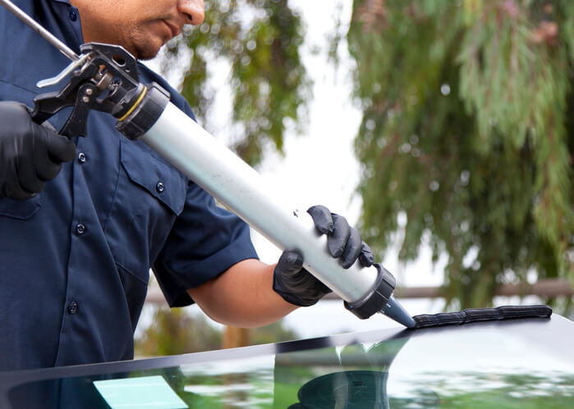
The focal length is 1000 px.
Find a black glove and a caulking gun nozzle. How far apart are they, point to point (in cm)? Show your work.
Black glove: at (337, 248), depth ≈ 123.3 cm
Caulking gun nozzle: at (397, 313), depth ≈ 133.8 cm
Offset in the image plane ≈ 12.5 cm
Depth offset = 133.8 − 123.3 = 10.5 cm
Distance = √(offset in the image plane² + depth offset²) = √(12.5² + 10.5²) = 16.3 cm
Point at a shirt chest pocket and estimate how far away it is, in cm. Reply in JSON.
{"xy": [143, 208], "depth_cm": 147.0}
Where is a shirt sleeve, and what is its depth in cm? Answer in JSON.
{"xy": [199, 246], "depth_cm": 160.1}
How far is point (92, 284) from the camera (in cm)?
137.9
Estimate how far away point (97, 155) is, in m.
1.430
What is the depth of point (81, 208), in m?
1.361
